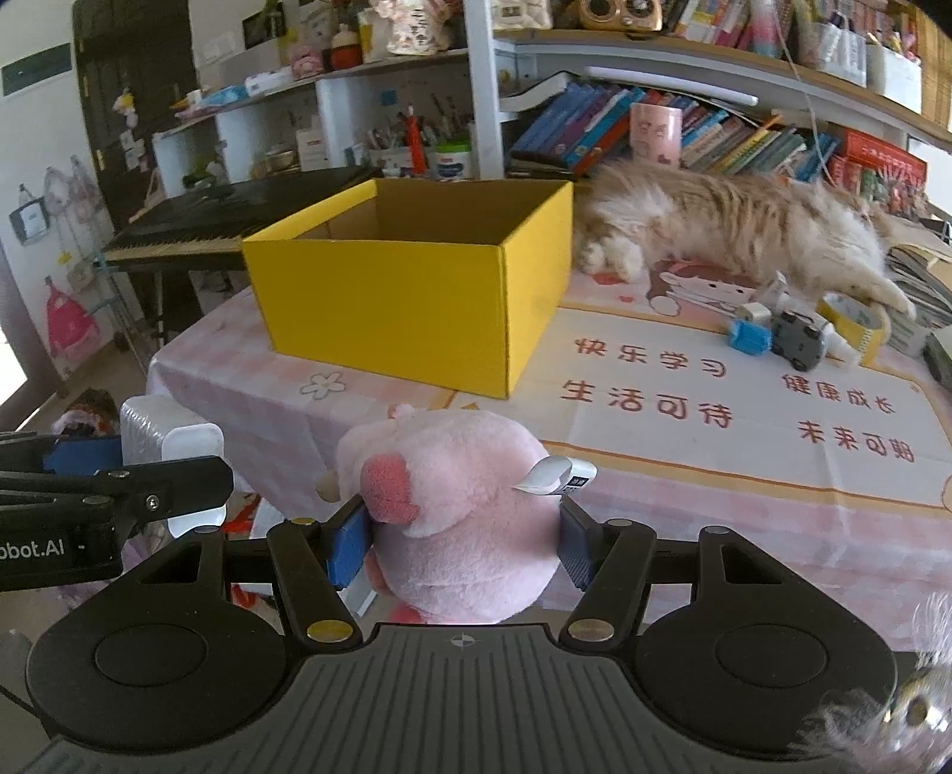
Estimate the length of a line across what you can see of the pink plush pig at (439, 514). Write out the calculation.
True size ≈ 5.0 cm
Edge pixels: (370, 514), (559, 514)
Size in the image = 559 − 370 = 189 px
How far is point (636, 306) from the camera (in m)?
0.420
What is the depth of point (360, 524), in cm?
10.8
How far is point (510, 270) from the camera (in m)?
0.269
